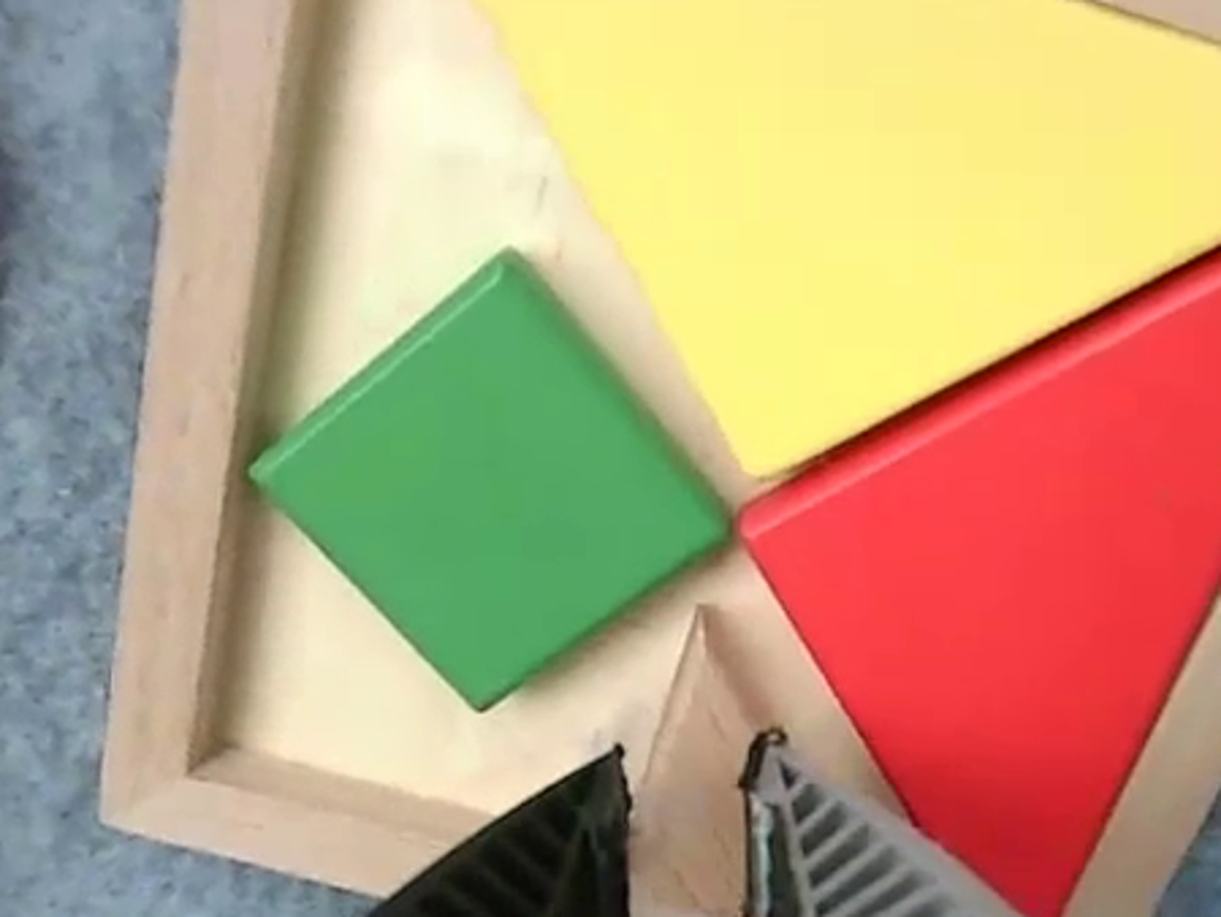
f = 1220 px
Question: Depth estimate for the large red triangle at pixel <999, 571>, please.
Answer: Depth: 127 millimeters.

Question: How wide do my fingers need to spread to hold the green square at pixel <487, 481>?
Answer: 35 millimeters wide.

Question: So how far is the green square at pixel <487, 481> from the large red triangle at pixel <999, 571>?
Answer: Just about 53 millimeters.

